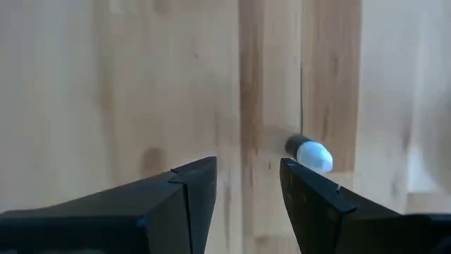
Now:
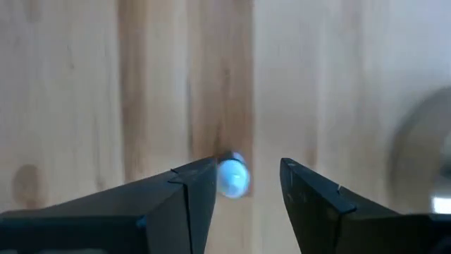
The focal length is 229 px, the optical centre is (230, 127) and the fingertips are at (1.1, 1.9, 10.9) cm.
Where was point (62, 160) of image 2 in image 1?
[184, 142]
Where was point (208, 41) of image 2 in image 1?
[320, 33]
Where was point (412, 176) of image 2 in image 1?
out of view
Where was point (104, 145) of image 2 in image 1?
[224, 128]
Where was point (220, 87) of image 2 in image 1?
[329, 74]
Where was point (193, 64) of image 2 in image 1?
[306, 54]
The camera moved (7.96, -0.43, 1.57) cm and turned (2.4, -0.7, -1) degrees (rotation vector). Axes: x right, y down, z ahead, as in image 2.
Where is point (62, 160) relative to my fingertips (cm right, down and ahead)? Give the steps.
Same point in image 1: (184, 142)
Lens distortion: small
Corrected for the turn = (184, 142) rotated by (-2.4, 0.7, 1) degrees = (186, 151)
Parallax in x = 186 - 62 = 124 px
Pixels from centre = 186 - 230 = -44 px
Depth = (focal length × move right - pixels from centre × move ahead) / parallax = (229 × 7.96 - (-44) × 1.57) / 124 = (1822.84 - (-69.08)) / 124 = 1891.92 / 124 = 15.3 cm
Right of the camera ≈ -11.4 cm
Down from the camera ≈ 2.2 cm
From the fingertips = (right, down, depth) - fingertips = (-11.4, 2.2, 15.3) - (1.1, 1.9, 10.9) = (-12.5, 0.3, 4.4) cm
Between the fingers? no
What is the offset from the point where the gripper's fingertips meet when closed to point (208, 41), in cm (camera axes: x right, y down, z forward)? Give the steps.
Same point in image 1: (320, 33)
Lens distortion: small
Corrected for the turn = (320, 33) rotated by (-2.4, 0.7, 1) degrees = (323, 45)
Parallax in x = 323 - 208 = 115 px
Pixels from centre = 323 - 230 = 93 px
Depth = (focal length × move right - pixels from centre × move ahead) / parallax = (229 × 7.96 - 93 × 1.57) / 115 = (1822.84 - 146.01) / 115 = 1676.83 / 115 = 14.6 cm
Right of the camera = (x - centre x) × depth / focal length = (208 - 230) × 14.6 / 229 = -1.4 cm
Down from the camera = (y - centre y) × depth / focal length = (41 - 127) × 14.6 / 229 = -5.5 cm
From the fingertips = (right, down, depth) - fingertips = (-1.4, -5.5, 14.6) - (1.1, 1.9, 10.9) = (-2.5, -7.4, 3.7) cm
Between the fingers? no
